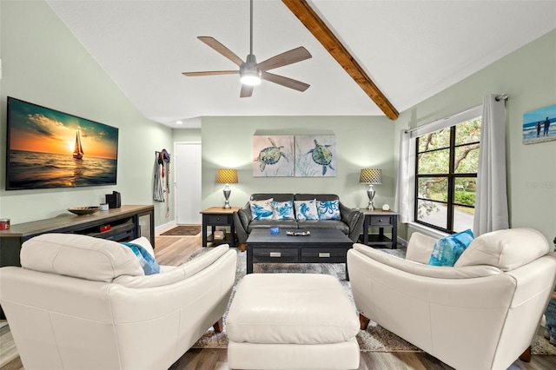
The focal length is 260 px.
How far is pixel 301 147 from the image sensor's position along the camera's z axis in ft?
16.1

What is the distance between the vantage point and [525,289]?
1286 millimetres

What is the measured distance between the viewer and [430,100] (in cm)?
370

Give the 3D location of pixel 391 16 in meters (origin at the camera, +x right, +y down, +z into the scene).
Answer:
(1.18, -1.75, 2.65)

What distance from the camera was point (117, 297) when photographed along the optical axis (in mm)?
1084

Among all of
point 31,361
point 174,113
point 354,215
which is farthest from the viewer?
point 174,113

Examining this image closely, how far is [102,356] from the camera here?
1164 mm

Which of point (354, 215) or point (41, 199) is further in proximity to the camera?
point (354, 215)

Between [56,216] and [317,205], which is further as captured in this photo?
[317,205]

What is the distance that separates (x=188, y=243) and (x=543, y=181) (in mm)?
4611

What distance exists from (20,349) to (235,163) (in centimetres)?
397

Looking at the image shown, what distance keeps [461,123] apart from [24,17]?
5227mm

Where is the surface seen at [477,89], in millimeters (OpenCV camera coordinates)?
(2212, -1055, 2840)

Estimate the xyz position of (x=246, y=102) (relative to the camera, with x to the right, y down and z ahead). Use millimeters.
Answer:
(-566, -1465, 4566)

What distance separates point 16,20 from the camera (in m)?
2.62

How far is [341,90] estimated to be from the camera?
421 centimetres

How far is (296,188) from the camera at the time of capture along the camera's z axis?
4.99 metres

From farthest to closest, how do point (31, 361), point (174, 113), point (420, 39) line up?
point (174, 113) → point (420, 39) → point (31, 361)

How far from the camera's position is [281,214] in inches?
171

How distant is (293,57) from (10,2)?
291 cm

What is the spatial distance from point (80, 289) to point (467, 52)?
12.3 ft

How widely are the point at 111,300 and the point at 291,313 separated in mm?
865
